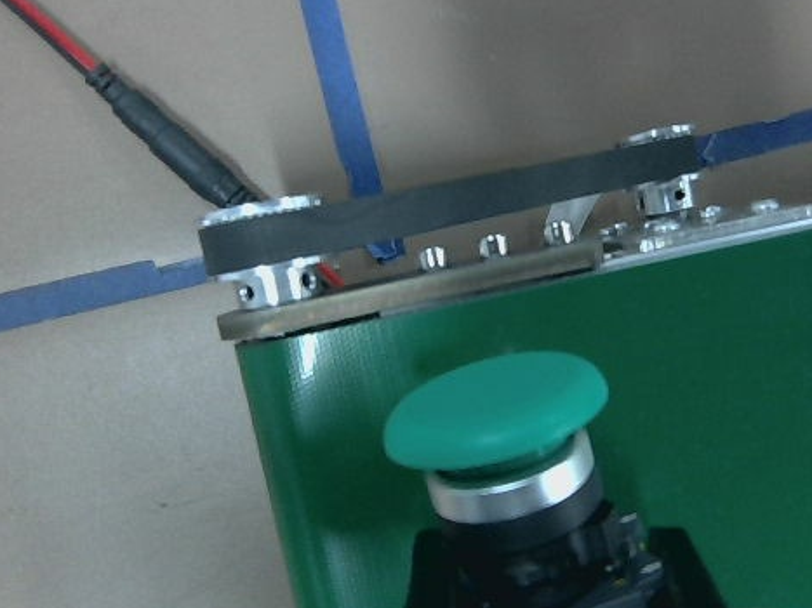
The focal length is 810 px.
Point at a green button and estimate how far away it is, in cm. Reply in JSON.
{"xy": [501, 409], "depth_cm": 14.0}
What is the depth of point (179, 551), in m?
0.234
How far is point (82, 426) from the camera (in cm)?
22.7
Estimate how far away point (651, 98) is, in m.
0.247
